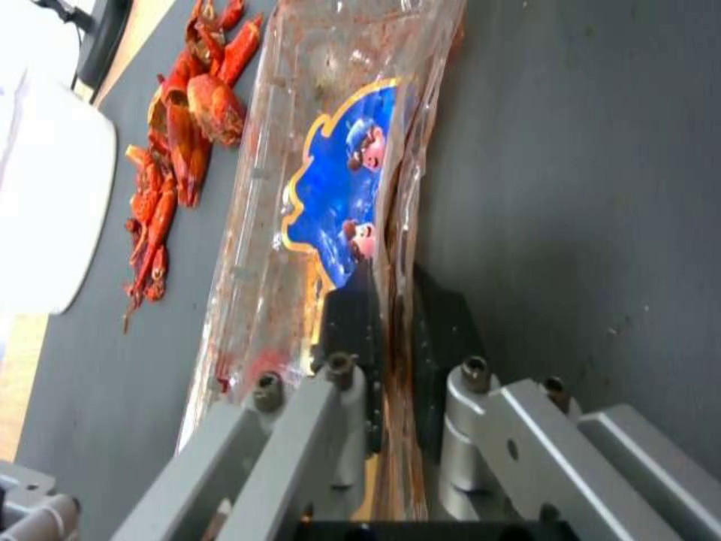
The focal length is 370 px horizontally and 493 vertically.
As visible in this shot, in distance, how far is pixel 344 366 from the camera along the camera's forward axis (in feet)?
0.292

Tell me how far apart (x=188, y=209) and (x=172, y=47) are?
0.600 ft

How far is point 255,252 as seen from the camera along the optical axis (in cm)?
16.9

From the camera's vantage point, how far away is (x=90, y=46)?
1.791 feet

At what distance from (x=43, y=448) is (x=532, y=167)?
1.667 ft

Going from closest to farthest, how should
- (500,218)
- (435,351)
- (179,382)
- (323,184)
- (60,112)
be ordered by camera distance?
(435,351) → (500,218) → (323,184) → (179,382) → (60,112)

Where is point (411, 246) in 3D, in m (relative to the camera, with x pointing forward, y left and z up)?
(0.131, -0.018, 0.007)

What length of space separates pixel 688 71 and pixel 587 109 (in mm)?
22

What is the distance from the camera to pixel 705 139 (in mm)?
88

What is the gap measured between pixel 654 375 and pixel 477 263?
0.050 metres

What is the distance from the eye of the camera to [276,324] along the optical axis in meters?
0.159

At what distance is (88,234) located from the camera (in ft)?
1.258

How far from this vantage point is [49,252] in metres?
0.363

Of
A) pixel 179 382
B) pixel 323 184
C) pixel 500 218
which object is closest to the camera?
pixel 500 218

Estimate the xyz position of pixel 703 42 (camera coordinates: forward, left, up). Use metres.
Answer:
(0.092, -0.087, 0.044)

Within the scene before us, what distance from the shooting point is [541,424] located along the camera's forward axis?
70 mm

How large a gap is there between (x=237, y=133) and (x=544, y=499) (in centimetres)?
21.3

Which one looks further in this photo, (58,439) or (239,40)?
(58,439)

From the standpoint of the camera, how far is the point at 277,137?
17.3 centimetres

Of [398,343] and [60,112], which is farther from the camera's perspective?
[60,112]

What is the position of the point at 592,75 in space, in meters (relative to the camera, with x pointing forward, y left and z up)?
(0.108, -0.069, 0.044)

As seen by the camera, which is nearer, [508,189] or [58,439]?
[508,189]

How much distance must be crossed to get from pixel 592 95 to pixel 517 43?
30 millimetres
